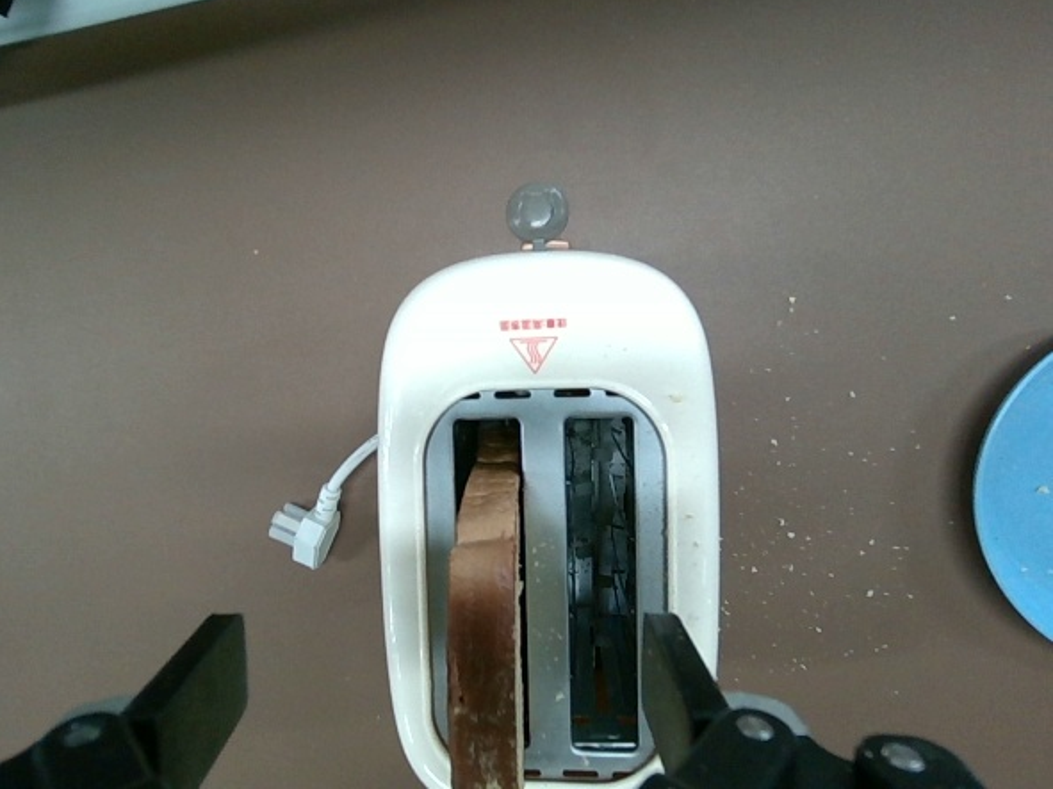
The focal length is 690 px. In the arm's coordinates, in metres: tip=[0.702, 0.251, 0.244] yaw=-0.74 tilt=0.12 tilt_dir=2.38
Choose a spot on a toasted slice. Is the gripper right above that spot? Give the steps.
Toasted slice: pixel (487, 608)
Where the gripper would land: (462, 586)
Error right in the image ≈ 0.007 m
Error up in the image ≈ -0.006 m
Image right, in the arm's axes = (cos(yaw), sin(yaw)) = (cos(-0.74), sin(-0.74)) = (0.738, -0.674)
Image up, in the arm's axes = (-sin(yaw), cos(yaw)) = (0.674, 0.738)
Move = error right * image right + error up * image up = 0.007 * (0.738, -0.674) + (-0.006) * (0.674, 0.738) = (0.001, -0.009) m
New position = tip + move = (0.702, 0.251) + (0.001, -0.009) = (0.703, 0.242) m
Distance to move = sqrt(0.001^2 + (-0.009)^2) = 0.009 m
Lined up (within 0.02 m)? 0.009 < 0.02, so yes
